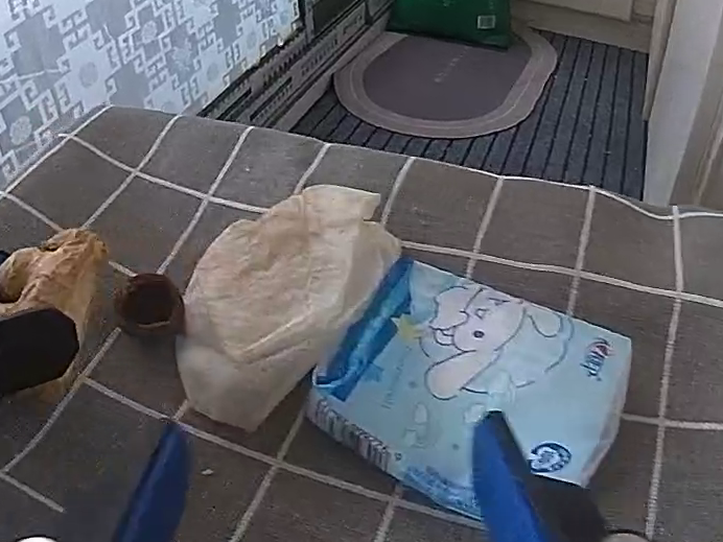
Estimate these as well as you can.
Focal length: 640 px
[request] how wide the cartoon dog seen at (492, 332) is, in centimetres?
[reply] 3.7 centimetres
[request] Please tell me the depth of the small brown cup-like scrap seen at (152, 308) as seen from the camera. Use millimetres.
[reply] 192 millimetres
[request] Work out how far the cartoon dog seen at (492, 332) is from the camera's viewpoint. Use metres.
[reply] 0.163 metres
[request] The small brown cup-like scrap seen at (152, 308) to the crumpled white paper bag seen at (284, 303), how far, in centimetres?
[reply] 4.7 centimetres
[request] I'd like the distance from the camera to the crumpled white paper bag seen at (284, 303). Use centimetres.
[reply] 17.2 centimetres
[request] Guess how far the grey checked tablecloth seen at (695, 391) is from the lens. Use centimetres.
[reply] 15.5 centimetres
